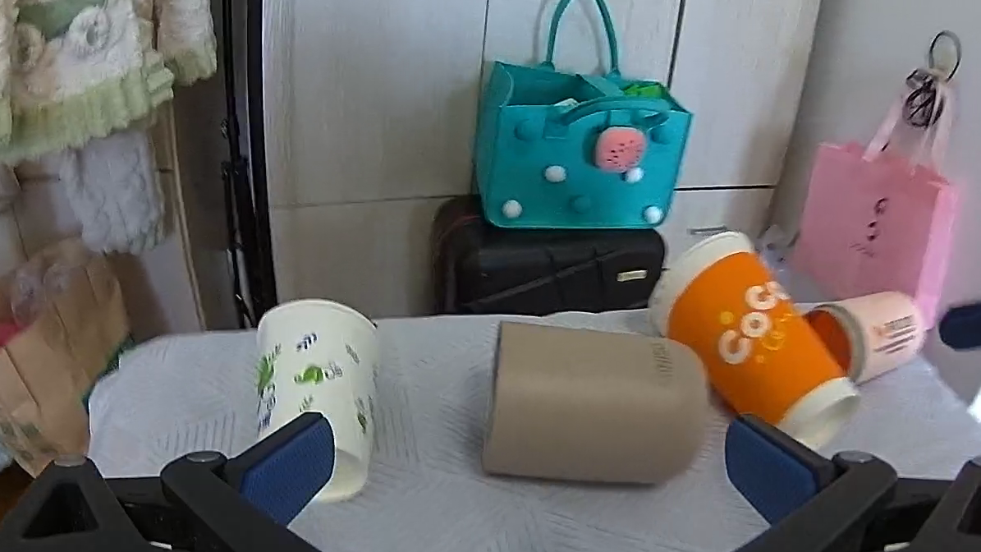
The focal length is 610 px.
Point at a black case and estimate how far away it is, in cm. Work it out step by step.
Pixel: (549, 266)
Opposite edges: (432, 255), (666, 257)
Apparent size = √((666 − 432)² + (257 − 255)²) = 234 px
Real size ≈ 37.2 cm
Depth = focal length × real size ÷ apparent size = 610 × 37.2 ÷ 234 = 97.0 cm
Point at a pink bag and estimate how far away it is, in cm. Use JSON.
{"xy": [877, 217], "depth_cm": 93.4}
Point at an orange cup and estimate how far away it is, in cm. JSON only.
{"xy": [754, 344], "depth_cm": 34.1}
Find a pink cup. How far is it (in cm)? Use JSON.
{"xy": [882, 336], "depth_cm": 37.7}
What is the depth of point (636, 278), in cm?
96.7
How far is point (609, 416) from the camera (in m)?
0.275
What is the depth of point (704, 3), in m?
1.002
